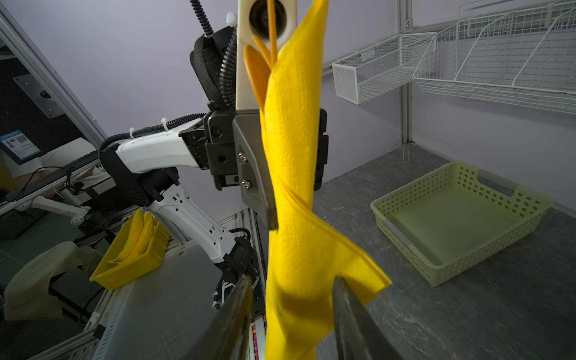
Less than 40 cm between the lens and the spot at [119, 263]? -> no
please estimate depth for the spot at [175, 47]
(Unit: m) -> 0.566 m
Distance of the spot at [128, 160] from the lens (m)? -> 0.343 m
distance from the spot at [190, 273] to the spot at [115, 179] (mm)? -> 435 mm
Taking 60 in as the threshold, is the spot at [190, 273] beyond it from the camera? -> no
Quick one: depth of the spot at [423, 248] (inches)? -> 19.5 in
